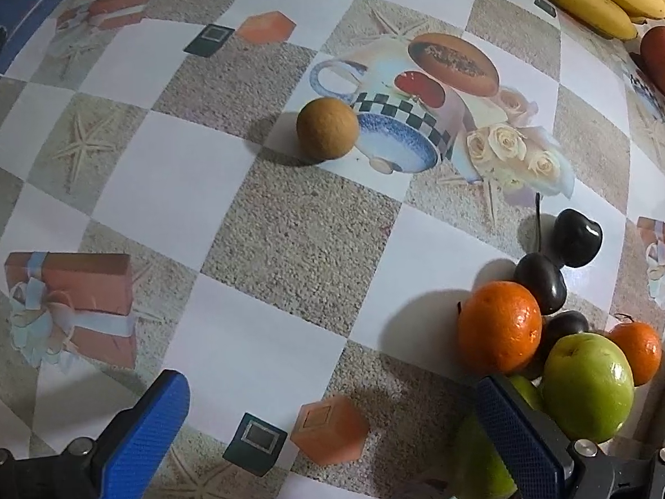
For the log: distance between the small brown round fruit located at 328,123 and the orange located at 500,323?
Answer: 10 centimeters
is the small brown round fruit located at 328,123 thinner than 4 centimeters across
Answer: yep
